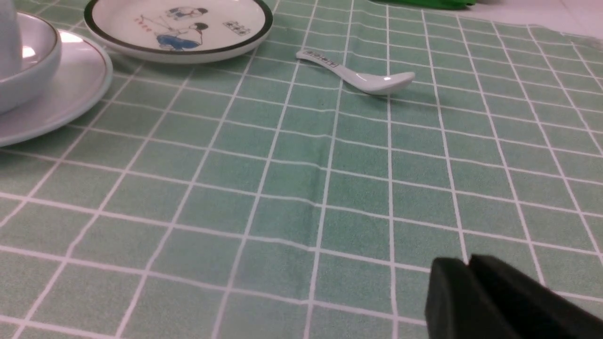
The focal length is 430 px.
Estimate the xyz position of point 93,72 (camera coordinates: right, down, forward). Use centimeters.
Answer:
(-18.5, -9.0, 36.7)

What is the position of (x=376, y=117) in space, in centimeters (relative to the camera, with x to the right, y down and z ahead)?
(6.2, -5.5, 39.8)

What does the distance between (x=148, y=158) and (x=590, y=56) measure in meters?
0.549

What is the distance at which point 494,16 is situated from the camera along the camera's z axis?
2.005ft

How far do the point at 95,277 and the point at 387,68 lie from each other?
352mm

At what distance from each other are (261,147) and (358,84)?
0.437 feet

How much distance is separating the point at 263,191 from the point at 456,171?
16.2 cm

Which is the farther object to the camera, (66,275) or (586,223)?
(586,223)

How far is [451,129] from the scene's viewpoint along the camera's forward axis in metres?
0.399

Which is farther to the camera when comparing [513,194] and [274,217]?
[513,194]

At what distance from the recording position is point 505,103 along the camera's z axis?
443mm

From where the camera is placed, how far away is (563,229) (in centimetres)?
32.2

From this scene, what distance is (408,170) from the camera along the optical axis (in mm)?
350

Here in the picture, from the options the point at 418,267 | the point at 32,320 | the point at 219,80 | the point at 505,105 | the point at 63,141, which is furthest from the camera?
the point at 505,105

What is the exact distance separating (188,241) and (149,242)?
0.94 inches

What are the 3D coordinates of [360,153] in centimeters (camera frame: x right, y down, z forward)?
(4.2, -2.0, 35.8)

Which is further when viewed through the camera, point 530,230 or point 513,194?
point 513,194

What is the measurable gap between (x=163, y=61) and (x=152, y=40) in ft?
0.194

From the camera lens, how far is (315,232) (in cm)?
29.1

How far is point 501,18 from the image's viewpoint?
2.004 ft

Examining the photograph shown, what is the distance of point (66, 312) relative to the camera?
23.1 centimetres

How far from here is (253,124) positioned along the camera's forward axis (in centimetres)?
37.0

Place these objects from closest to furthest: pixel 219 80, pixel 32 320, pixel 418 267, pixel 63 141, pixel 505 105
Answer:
pixel 32 320, pixel 418 267, pixel 63 141, pixel 219 80, pixel 505 105
